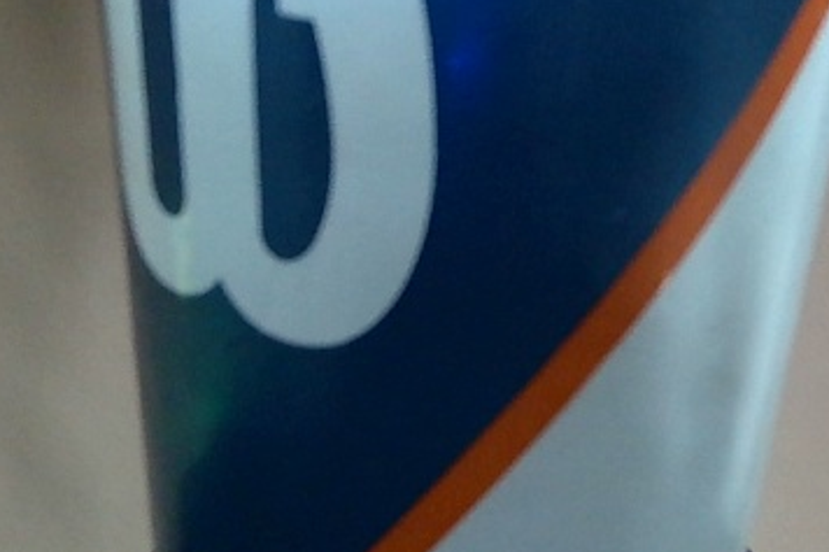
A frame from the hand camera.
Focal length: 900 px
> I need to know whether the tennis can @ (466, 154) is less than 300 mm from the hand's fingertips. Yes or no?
yes
